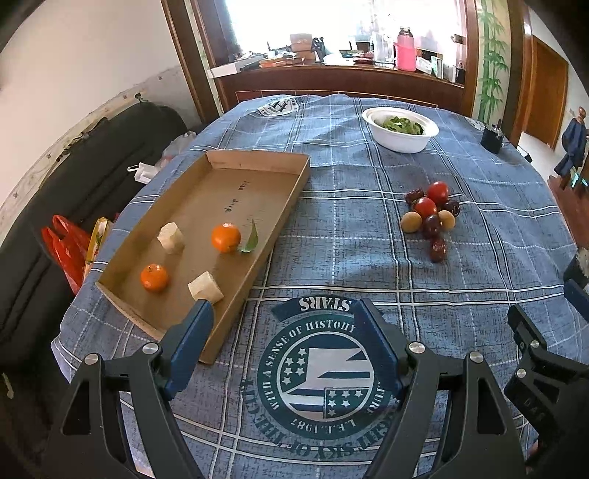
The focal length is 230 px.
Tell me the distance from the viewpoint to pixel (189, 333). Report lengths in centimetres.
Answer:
About 8.3 centimetres.
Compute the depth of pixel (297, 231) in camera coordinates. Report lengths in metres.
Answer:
0.277 metres or so.
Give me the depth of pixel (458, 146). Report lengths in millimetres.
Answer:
That's 357 millimetres.
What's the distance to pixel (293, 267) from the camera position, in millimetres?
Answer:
Pixel (293, 267) sits about 244 millimetres away.
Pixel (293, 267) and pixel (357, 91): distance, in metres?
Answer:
Roughly 0.812 metres in a straight line.
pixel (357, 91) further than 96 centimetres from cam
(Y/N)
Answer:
N.
